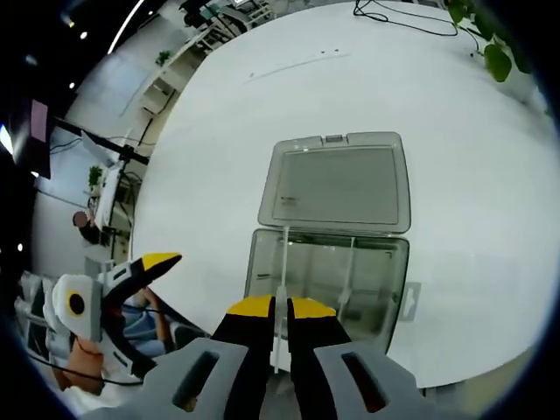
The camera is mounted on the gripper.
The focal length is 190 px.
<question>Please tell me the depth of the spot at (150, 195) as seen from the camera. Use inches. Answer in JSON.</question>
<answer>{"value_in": 19.4}</answer>
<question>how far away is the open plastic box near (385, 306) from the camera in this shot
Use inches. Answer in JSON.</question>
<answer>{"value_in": 6.3}</answer>
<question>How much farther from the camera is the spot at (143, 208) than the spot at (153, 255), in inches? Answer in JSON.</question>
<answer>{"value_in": 13.0}</answer>
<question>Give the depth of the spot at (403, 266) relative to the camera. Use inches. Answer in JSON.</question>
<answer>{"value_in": 5.1}</answer>
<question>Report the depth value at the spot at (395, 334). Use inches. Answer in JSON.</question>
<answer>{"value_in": 5.6}</answer>
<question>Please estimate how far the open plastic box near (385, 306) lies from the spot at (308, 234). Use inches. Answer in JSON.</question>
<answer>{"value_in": 4.8}</answer>
